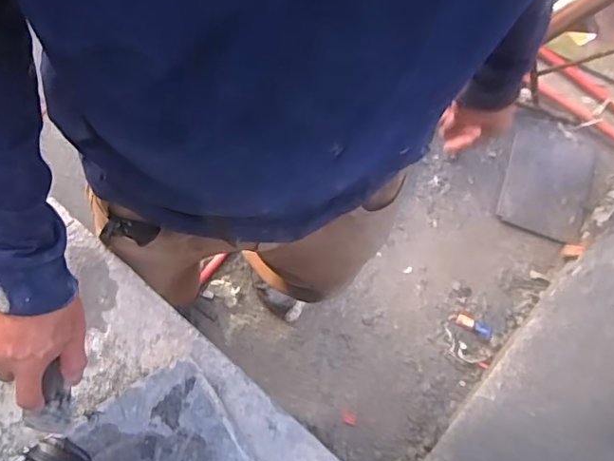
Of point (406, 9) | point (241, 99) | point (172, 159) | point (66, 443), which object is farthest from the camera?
point (66, 443)

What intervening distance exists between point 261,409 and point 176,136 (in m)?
0.351

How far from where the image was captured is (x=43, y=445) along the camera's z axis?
18.94 inches

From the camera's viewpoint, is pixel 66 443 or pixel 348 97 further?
pixel 66 443

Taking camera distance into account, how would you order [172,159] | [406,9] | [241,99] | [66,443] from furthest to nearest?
[66,443], [172,159], [241,99], [406,9]

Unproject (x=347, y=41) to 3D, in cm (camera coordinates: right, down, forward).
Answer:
(1.5, -8.6, 25.8)

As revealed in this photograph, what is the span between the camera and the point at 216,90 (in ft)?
0.894

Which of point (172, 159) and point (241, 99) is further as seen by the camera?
point (172, 159)

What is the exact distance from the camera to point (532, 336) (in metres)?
1.281

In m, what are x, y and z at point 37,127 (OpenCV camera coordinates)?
(-0.208, -0.079, 0.383)

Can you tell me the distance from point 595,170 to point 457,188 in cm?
35.0

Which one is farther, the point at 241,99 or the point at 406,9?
the point at 241,99

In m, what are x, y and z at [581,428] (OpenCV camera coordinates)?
(0.391, 0.297, 0.933)

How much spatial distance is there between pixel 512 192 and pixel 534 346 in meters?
0.419

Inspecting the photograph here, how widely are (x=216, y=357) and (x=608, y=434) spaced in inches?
23.95

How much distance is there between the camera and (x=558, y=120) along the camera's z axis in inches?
62.76

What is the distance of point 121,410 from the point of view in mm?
515

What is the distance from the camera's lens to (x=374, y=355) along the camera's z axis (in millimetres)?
1339

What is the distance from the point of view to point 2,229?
0.365m

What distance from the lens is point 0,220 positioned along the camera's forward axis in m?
0.363

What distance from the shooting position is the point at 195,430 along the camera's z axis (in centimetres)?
52.9

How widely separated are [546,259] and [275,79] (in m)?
1.348

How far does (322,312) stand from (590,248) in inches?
23.57
